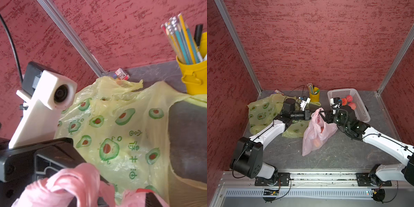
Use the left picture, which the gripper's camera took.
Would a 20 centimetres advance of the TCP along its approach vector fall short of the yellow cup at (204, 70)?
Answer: Yes.
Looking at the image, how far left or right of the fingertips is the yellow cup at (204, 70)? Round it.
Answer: That's 0.19 metres to the right.
